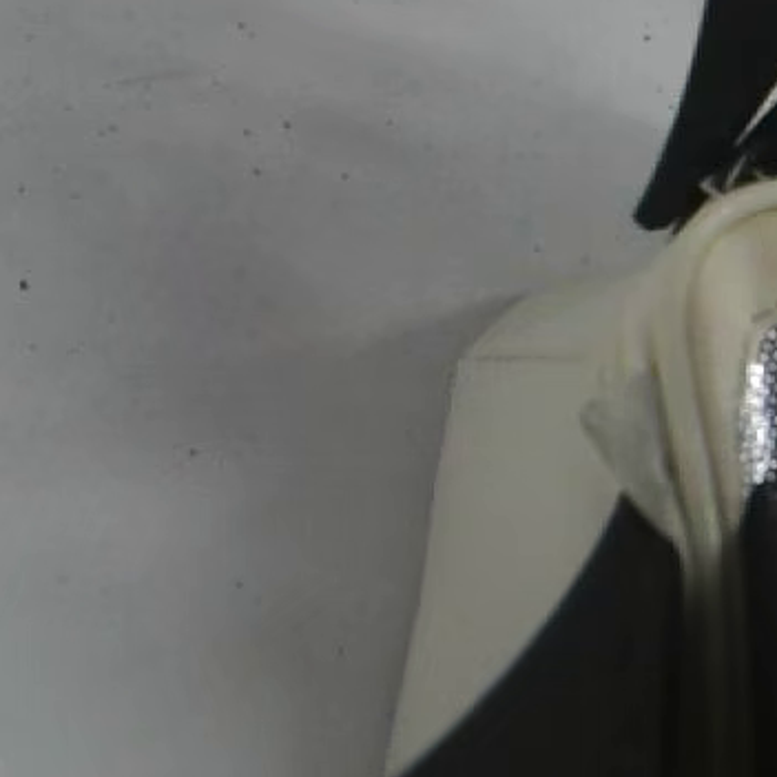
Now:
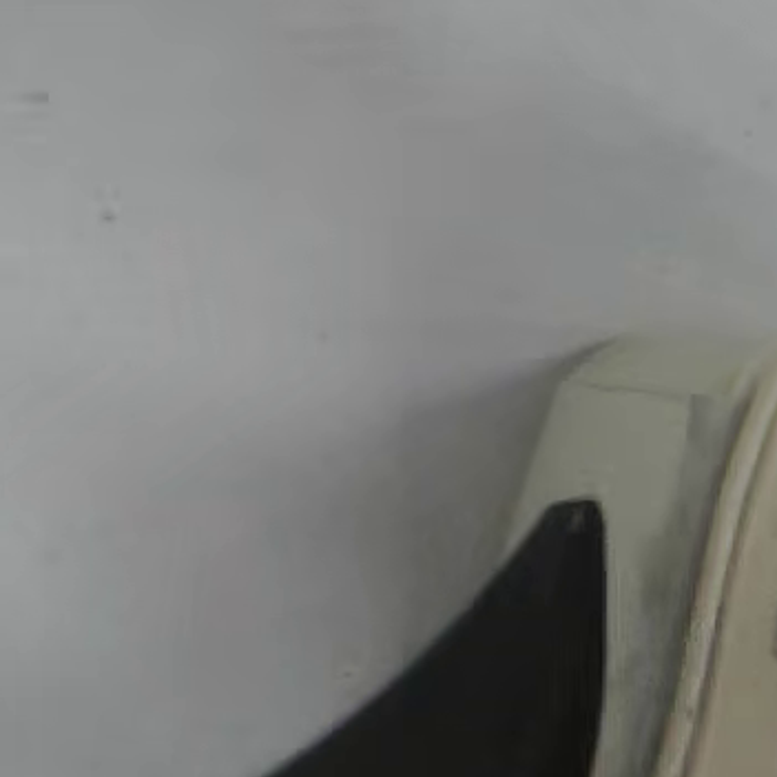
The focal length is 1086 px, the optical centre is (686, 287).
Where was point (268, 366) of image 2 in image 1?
[149, 487]
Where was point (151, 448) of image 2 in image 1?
[37, 622]
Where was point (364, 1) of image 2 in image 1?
[133, 22]
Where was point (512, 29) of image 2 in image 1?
[325, 7]
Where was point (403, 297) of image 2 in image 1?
[288, 360]
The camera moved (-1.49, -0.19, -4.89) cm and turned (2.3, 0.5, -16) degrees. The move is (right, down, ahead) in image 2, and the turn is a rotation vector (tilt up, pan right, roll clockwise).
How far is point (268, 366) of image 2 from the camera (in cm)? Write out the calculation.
Match in image 1: (149, 487)
Lens distortion: small
With the camera's turn undone = (149, 487) rotated by (-2.3, -0.5, 16) degrees = (94, 374)
Disparity in x = 94 − 268 = -174 px
Pixels from centre = 94 − 686 = -592 px
Depth = (focal length × move right − pixels from centre × move ahead) ÷ disparity = (1086 × (-1.49) − (-592) × (-4.89)) ÷ (-174) = (-1618.14 − 2894.88) ÷ (-174) = -4513.02 ÷ (-174) = 25.9 cm
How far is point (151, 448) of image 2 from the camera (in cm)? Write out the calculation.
Match in image 1: (37, 622)
Lens distortion: too large to triangulate
Depth by eye ≈ 25.4 cm
